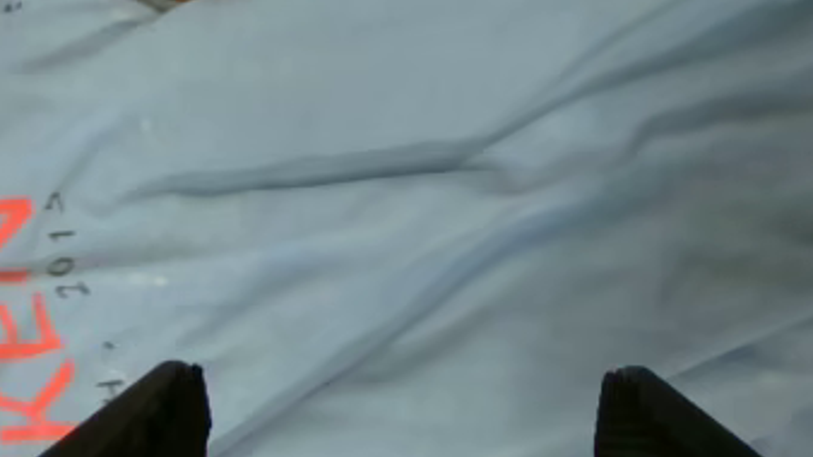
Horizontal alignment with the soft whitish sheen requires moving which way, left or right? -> Right
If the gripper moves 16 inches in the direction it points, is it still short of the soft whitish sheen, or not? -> No
